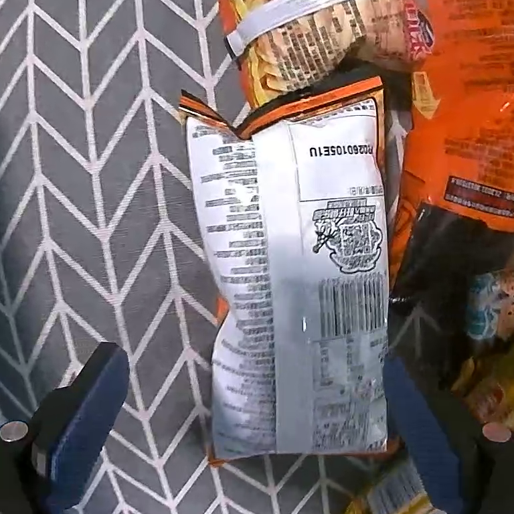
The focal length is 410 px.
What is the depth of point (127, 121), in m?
0.159
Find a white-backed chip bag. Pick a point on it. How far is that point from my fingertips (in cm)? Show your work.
Where the fingertips would meet: pixel (253, 347), depth ~ 13.1 cm
White-backed chip bag: pixel (288, 188), depth ~ 12.7 cm
Ahead = object depth - fingertip depth = 12.7 - 13.1 = -0.4 cm
Right of the fingertips ~ 1.1 cm
Down from the fingertips ~ -5.1 cm
Straight-line distance = sqrt(ahead**2 + right**2 + down**2) = sqrt((-0.4)**2 + 1.1**2 + (-5.1)**2) = 5.2 cm
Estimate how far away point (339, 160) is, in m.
0.127
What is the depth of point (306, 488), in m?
0.181
